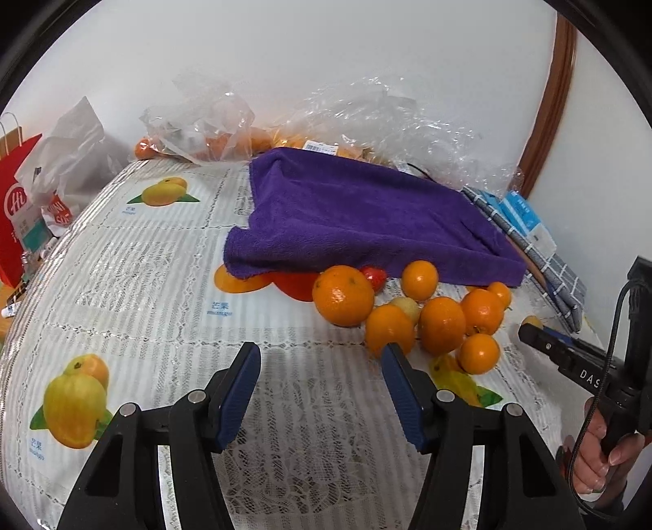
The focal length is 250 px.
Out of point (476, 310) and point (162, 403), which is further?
point (476, 310)

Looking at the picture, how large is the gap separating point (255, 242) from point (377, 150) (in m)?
0.38

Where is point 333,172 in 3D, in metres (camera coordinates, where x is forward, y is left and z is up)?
(0.337, -0.016, 0.159)

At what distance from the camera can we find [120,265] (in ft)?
0.51

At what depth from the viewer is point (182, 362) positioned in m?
0.12

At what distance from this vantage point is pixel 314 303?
180 mm

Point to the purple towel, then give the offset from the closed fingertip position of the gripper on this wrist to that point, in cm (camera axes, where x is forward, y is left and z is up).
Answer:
(367, 220), offset (14.7, -5.2, 10.5)

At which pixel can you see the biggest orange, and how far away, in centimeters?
(343, 295), 15.6 centimeters

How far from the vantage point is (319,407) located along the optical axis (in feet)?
0.41

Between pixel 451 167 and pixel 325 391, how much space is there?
0.56 meters

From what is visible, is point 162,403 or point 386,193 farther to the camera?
point 386,193

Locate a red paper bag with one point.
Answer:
(16, 220)

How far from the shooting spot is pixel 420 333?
0.17 metres

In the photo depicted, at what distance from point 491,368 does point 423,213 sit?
255mm

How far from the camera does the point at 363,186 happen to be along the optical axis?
35.2 cm

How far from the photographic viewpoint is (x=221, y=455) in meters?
0.09

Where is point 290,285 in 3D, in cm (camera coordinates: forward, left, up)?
(18.6, 2.3, -0.2)

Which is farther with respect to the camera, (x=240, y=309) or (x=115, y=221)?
(x=115, y=221)

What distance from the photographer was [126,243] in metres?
0.17

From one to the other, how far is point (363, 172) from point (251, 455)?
0.37m
